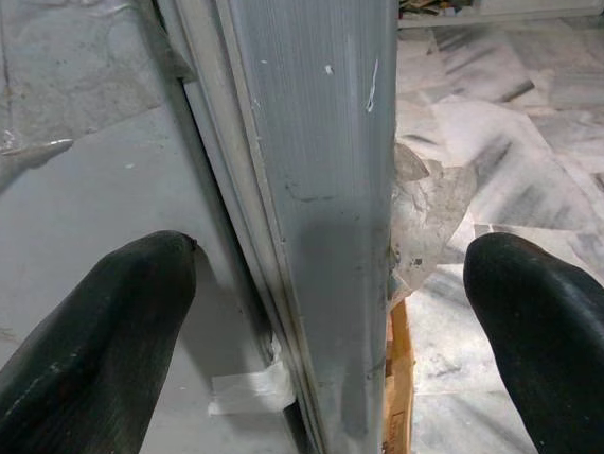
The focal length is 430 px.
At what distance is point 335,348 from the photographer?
137 mm

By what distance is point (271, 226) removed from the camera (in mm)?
100

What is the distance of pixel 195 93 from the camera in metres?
0.079

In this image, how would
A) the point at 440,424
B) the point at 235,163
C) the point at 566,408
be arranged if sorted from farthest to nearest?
the point at 440,424 > the point at 235,163 > the point at 566,408

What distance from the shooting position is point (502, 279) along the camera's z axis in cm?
8.5

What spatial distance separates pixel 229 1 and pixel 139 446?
77mm

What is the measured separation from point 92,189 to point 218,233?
0.095ft

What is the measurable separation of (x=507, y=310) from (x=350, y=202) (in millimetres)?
39

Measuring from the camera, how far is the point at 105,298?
0.067 meters

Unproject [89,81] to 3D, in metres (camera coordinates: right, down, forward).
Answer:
(-0.038, -0.026, 0.078)

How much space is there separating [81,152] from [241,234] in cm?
3.8

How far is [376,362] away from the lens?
0.150 meters

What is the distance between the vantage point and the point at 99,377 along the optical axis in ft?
0.199

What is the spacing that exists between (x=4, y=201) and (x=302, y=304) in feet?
0.249

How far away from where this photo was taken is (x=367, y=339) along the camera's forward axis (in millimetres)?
137

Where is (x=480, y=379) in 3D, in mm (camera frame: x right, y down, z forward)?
(342, 292, 821)

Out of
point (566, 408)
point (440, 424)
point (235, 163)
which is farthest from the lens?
point (440, 424)

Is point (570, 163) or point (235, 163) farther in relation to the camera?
point (570, 163)

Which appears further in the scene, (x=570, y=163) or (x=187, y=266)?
(x=570, y=163)

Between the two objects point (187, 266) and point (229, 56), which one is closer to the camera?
point (229, 56)

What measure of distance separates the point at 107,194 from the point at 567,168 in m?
1.388

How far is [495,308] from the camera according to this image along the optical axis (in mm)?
88

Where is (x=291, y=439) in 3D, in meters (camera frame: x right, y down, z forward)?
(-0.005, 0.096, 0.195)
